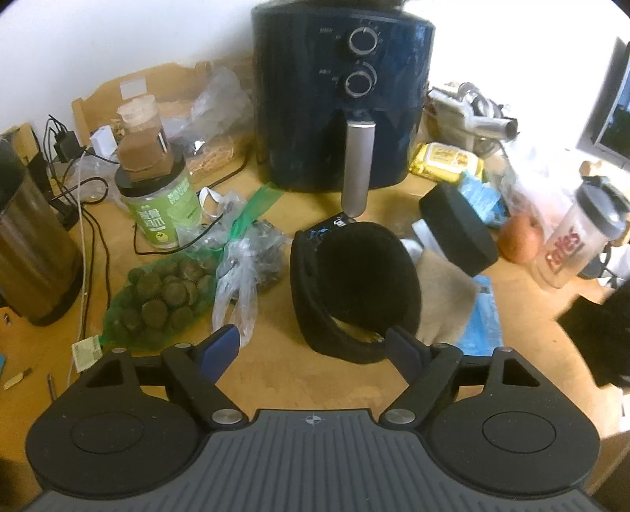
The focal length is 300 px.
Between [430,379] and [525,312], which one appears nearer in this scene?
[430,379]

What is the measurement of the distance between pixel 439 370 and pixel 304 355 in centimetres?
23.4

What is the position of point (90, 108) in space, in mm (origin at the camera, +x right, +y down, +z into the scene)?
(-557, -382, 501)

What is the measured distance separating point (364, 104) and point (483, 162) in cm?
29.1

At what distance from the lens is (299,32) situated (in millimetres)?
240

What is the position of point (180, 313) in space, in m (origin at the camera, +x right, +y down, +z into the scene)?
(-0.139, 0.055, 0.284)

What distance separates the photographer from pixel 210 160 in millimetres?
448

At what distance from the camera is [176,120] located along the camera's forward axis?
456mm

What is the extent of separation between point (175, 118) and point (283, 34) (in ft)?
1.026

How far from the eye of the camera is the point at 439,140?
49.0 cm

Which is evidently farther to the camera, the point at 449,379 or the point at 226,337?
the point at 226,337

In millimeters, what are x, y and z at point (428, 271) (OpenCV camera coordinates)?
(124, 11, 296)

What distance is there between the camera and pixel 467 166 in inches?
17.28

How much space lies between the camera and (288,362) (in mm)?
288

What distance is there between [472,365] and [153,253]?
36.1cm

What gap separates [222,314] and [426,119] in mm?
479

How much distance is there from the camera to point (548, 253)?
321mm

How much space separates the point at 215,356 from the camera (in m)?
0.108

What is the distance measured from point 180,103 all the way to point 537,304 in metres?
0.733

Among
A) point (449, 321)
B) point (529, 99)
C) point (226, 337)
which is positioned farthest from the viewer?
point (529, 99)

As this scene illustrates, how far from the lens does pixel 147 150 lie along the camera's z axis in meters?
0.257

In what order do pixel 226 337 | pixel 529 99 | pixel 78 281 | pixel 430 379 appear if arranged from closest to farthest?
pixel 430 379 < pixel 226 337 < pixel 78 281 < pixel 529 99
